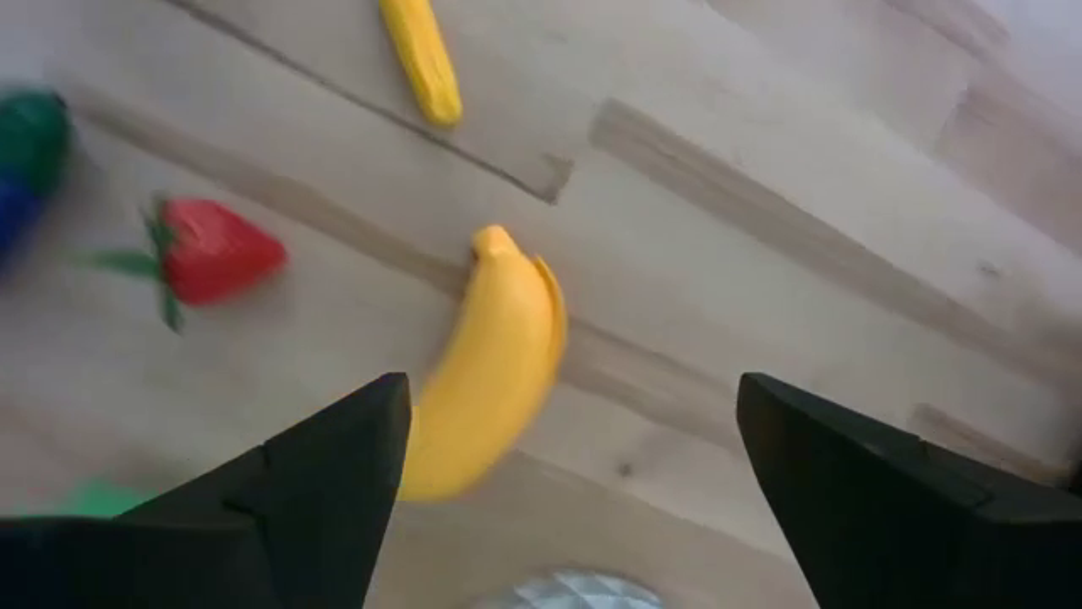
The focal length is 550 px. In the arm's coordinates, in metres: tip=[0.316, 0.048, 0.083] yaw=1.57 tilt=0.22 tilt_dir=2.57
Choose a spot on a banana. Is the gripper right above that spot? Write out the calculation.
Banana: at (486, 366)
Spot straight below the gripper: (544, 320)
Offset right in the picture ≈ -0.019 m
Offset up in the picture ≈ -0.014 m
Picture right, in the arm's axes = (cos(yaw), sin(yaw)) = (cos(1.57), sin(1.57)) = (0.001, 1.000)
Picture up, in the arm's axes = (-sin(yaw), cos(yaw)) = (-1.000, 0.001)
Move = offset right * picture right + offset up * picture up = -0.019 * (0.001, 1.000) + (-0.014) * (-1.000, 0.001) = (0.014, -0.019) m
Target = tip + move = (0.316, 0.048) + (0.014, -0.019) = (0.330, 0.029) m
Distance to move = sqrt(0.014^2 + (-0.019)^2) = 0.024 m
Lined up (within 0.02 m)? 0.024 >= 0.02, so no
